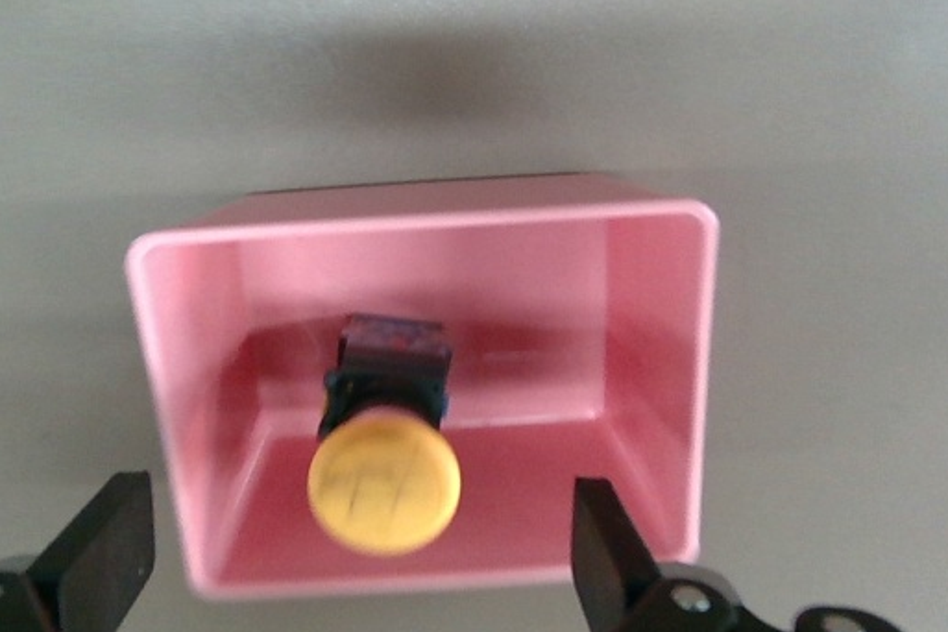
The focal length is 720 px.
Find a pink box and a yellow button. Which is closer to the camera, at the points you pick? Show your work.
Pink box: at (566, 283), depth ≈ 25.5 cm
Yellow button: at (385, 474), depth ≈ 17.8 cm
Comparison: 17.8 < 25.5
Closer to the camera: yellow button
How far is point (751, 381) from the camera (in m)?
0.269
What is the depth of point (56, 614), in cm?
11.1
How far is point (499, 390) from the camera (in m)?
0.267
